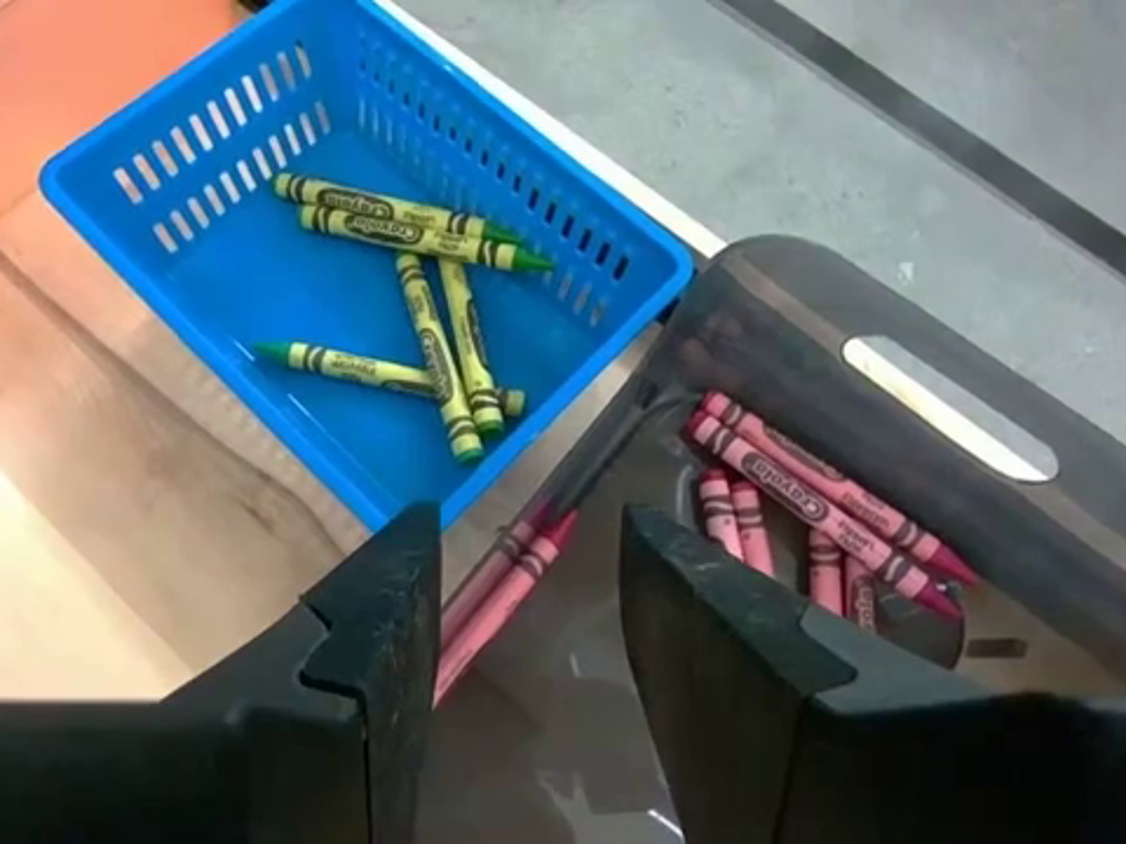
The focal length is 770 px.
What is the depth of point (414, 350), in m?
0.25
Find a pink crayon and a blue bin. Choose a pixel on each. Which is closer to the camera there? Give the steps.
Pink crayon: at (819, 477), depth ≈ 23.1 cm
Blue bin: at (324, 97), depth ≈ 26.6 cm
Comparison: 23.1 < 26.6
Closer: pink crayon
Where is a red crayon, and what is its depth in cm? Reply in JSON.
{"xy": [824, 559], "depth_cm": 22.9}
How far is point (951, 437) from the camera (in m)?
0.20
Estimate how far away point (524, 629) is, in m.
0.23
